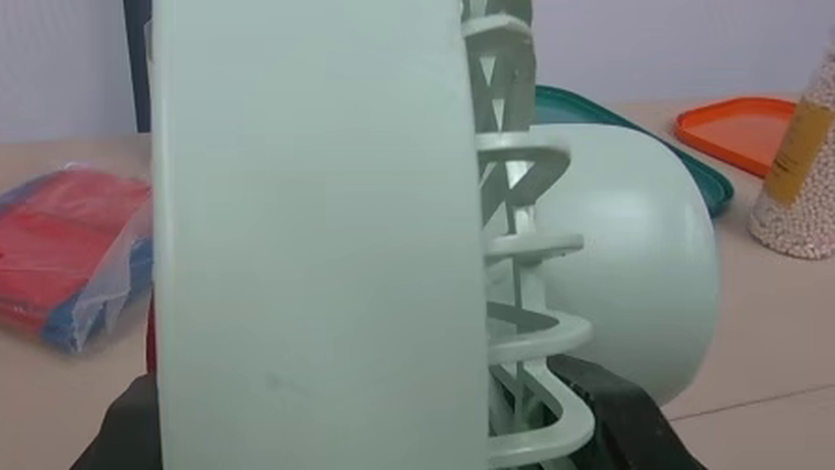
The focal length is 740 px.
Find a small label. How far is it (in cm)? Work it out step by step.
Pixel: (809, 126)
Edge pixels: (776, 201), (819, 105)
Size in the image = sqrt((819 - 776)^2 + (201 - 105)^2) = 105 px
Physical size ≈ 6.0 cm
Distance from the camera = focal length * physical size / size in the image = 740 * 6.0 / 105 = 42.3 cm
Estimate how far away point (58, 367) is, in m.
0.353
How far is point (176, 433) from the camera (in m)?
0.058
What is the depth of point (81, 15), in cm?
63.2
